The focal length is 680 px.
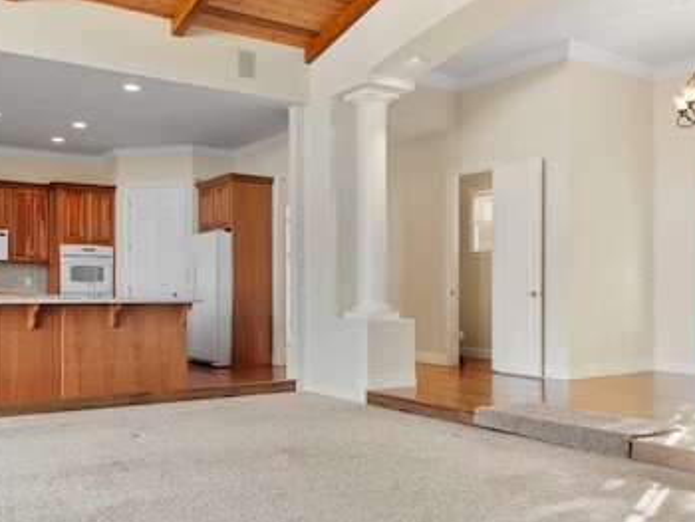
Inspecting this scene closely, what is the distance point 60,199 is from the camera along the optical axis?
8.71m

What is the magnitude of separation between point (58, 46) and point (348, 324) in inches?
136

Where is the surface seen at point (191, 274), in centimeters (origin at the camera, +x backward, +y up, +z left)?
(-858, -18, 203)

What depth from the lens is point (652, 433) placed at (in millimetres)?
4327

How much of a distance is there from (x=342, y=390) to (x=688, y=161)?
4.51 metres

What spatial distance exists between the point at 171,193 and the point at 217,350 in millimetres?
2309

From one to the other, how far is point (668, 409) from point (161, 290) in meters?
6.10

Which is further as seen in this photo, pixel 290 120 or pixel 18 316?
pixel 290 120

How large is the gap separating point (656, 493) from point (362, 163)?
3847 millimetres

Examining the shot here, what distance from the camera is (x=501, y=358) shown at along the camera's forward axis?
7.65m

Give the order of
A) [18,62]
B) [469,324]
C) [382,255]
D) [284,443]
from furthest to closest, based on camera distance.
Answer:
[469,324] → [382,255] → [18,62] → [284,443]

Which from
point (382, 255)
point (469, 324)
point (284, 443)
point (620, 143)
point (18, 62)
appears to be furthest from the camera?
point (469, 324)

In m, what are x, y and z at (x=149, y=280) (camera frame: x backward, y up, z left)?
(-8.94, -0.27, 2.69)

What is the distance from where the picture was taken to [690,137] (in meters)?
7.75

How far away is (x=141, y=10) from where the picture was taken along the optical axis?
5717 mm

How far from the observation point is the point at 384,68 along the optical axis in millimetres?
6107

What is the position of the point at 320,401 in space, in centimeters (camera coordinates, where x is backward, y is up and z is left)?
(-620, -130, 26)

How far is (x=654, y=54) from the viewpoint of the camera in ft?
24.9

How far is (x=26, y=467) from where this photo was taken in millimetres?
3649

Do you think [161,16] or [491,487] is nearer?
[491,487]

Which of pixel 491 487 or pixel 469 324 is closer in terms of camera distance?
pixel 491 487

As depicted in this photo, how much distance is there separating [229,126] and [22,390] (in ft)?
12.4

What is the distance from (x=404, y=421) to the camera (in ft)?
17.4
